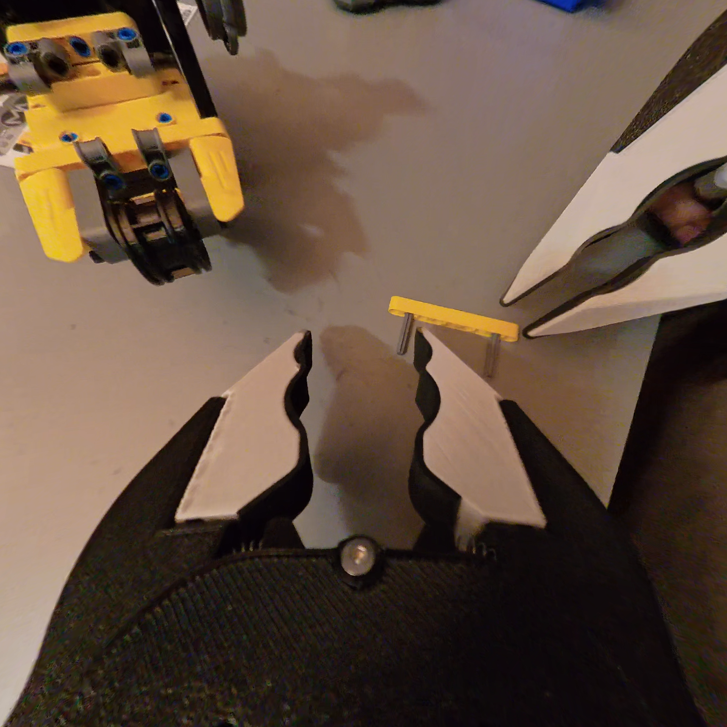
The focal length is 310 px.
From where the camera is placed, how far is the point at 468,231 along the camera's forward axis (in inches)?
7.53

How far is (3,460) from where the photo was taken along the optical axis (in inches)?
5.60

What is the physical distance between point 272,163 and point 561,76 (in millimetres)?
236

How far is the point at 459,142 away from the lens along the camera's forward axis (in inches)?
8.41

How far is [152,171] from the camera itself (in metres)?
0.110

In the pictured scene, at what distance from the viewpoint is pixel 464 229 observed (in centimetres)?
19.2

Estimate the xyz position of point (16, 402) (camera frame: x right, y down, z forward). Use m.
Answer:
(-0.171, 0.019, 0.150)

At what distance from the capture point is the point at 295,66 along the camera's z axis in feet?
0.760

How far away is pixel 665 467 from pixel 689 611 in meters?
0.057

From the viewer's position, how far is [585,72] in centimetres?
24.1

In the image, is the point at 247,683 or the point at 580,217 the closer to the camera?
the point at 247,683

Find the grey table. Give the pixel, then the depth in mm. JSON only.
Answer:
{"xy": [393, 157], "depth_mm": 208}

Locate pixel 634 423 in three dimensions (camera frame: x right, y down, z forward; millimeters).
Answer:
(149, 33, 168)

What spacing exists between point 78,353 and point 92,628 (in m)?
0.161

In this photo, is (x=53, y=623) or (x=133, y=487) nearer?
(x=133, y=487)

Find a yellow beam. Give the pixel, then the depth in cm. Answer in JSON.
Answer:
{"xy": [452, 319], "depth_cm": 16.5}

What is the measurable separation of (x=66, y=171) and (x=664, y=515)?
276mm

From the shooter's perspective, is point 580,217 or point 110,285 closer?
point 580,217

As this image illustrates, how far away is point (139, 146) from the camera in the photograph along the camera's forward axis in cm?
10.2
